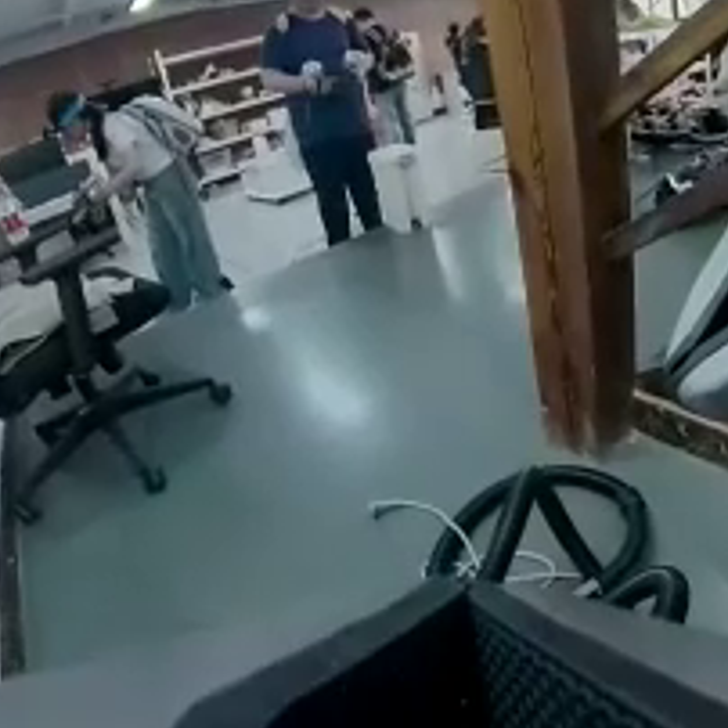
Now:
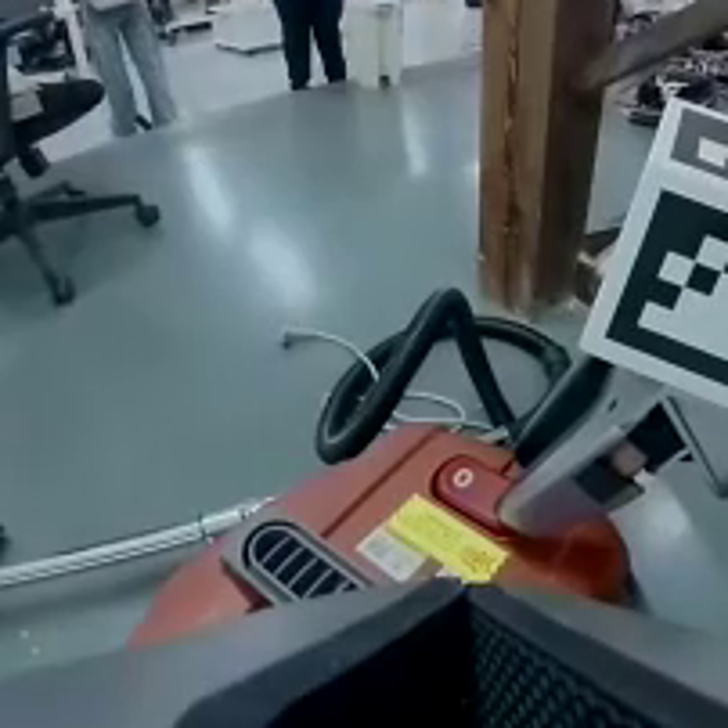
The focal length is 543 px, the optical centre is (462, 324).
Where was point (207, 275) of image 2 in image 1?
[285, 444]
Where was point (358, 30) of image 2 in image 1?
[385, 180]
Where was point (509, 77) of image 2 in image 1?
[547, 255]
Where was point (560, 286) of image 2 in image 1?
[619, 423]
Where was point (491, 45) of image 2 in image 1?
[524, 225]
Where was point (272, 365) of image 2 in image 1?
[364, 533]
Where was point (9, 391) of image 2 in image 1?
[120, 584]
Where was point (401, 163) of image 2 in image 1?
[444, 299]
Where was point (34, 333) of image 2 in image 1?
[131, 519]
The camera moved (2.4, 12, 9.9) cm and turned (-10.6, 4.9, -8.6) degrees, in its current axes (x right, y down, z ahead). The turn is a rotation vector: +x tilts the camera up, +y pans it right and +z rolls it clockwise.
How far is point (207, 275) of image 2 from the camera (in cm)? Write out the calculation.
In image 1: (285, 444)
Lens distortion: too large to triangulate
Depth by eye ≈ 122.5 cm
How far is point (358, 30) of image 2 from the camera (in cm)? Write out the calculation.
In image 1: (385, 180)
Lens distortion: too large to triangulate
Depth by eye ≈ 235.4 cm
